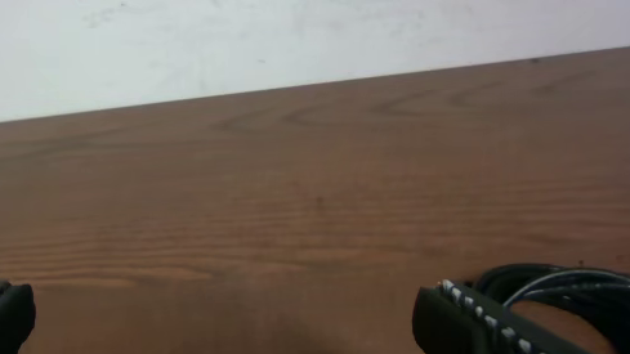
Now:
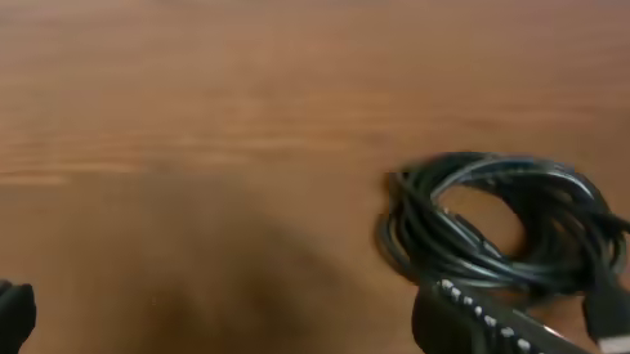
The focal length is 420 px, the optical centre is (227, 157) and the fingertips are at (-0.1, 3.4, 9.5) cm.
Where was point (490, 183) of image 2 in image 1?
[566, 299]
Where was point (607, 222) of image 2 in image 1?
out of view
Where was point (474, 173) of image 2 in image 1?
[545, 286]
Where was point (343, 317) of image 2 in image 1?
out of view
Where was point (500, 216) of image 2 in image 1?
[586, 338]
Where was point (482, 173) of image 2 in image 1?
[554, 286]
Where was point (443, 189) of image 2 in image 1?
[513, 301]
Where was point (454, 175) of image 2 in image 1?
[522, 287]
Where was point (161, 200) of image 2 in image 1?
[215, 305]
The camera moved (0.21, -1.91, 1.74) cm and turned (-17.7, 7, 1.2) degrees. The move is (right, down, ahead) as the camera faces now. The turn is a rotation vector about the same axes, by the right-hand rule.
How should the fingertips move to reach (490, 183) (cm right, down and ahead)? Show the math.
Match in image 1: (566, 299)
Lens distortion: small
With the camera's turn undone = (566, 299) rotated by (17.7, -7, -1.2) degrees = (476, 153)
Shift in y = 153 - 183 = -30 px
Pixels from centre = 153 - 157 = -4 px
Depth = (focal length * move down - pixels from centre * move ahead) / shift = (420 * (-1.91) - (-4) * 1.74) / (-30) = (-802.2 - (-6.96)) / (-30) = -795.24 / (-30) = 26.5 cm
Right of the camera: about 16.8 cm
Down from the camera: about 1.7 cm
From the fingertips = (right, down, depth) - fingertips = (16.8, 1.7, 26.5) - (-0.1, 3.4, 9.5) = (16.9, -1.7, 17.0) cm
Between the fingers? no
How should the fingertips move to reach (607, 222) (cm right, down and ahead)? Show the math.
Match in image 1: out of view, so can't triangulate
Depth by eye: about 22.6 cm
Right of the camera: about 20.7 cm
Down from the camera: about 3.5 cm
From the fingertips = (right, down, depth) - fingertips = (20.7, 3.5, 22.6) - (-0.1, 3.4, 9.5) = (20.8, 0.1, 13.1) cm
Between the fingers? no
